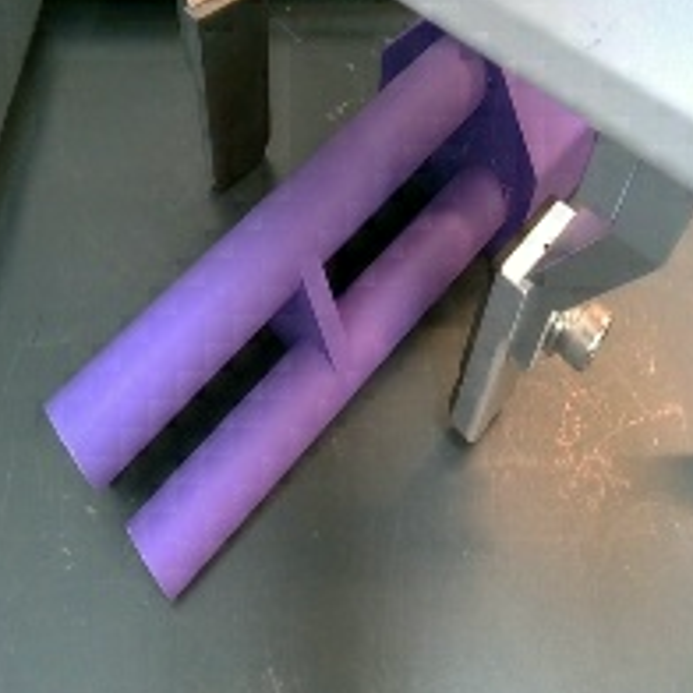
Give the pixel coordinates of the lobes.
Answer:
[291, 327]

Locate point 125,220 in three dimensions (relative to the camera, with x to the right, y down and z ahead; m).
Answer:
(-0.066, -0.028, 0.162)

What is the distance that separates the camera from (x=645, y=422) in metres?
0.142

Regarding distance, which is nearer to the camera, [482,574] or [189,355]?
[189,355]

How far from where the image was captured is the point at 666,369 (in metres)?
0.149

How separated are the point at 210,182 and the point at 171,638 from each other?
0.332 feet

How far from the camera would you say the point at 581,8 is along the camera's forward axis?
0.209 feet

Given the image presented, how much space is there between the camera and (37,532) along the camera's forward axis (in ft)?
0.398

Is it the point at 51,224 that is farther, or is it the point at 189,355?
the point at 51,224

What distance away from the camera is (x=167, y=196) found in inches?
6.55

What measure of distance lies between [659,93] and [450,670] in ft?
0.294

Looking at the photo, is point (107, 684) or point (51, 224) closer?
point (107, 684)

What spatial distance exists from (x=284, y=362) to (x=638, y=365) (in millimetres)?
93

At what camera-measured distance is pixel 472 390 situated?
0.134 metres

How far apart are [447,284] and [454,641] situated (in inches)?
2.50

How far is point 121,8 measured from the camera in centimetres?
20.5

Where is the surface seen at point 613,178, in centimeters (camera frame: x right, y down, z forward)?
(4.4, -2.1, 9.4)

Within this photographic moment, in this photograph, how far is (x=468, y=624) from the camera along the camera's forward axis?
0.119 m
